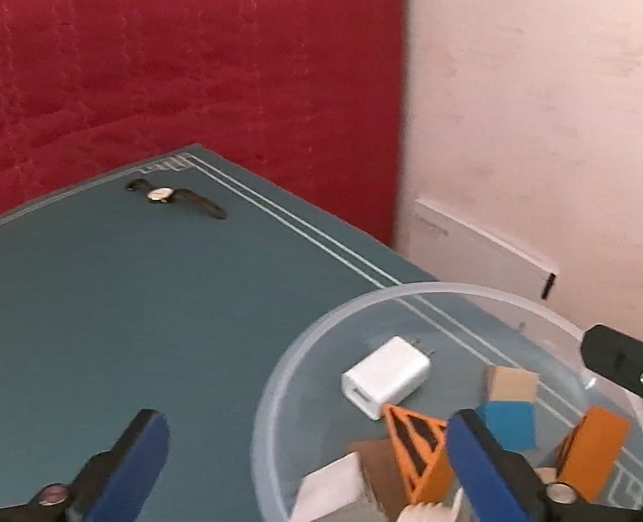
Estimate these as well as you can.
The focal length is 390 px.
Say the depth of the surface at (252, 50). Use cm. ~60.7 centimetres
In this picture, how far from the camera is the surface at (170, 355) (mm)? ~246 millimetres
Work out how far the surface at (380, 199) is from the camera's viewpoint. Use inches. ~38.4 inches
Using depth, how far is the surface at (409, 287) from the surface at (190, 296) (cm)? ~16.7 centimetres
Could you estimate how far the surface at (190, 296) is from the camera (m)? ~0.297 metres
